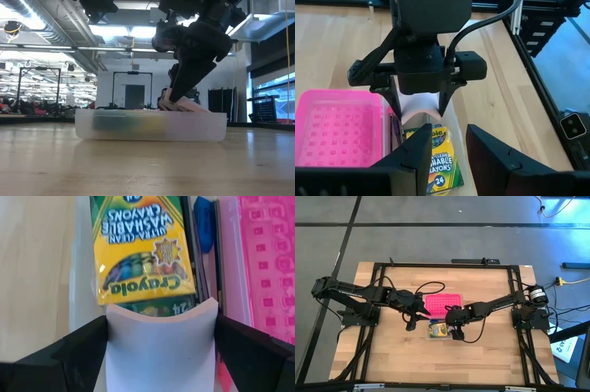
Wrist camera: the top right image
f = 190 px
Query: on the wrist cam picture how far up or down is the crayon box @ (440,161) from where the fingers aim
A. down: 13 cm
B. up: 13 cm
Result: A. down: 13 cm
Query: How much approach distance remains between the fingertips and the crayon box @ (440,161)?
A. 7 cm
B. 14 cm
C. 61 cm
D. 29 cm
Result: B. 14 cm
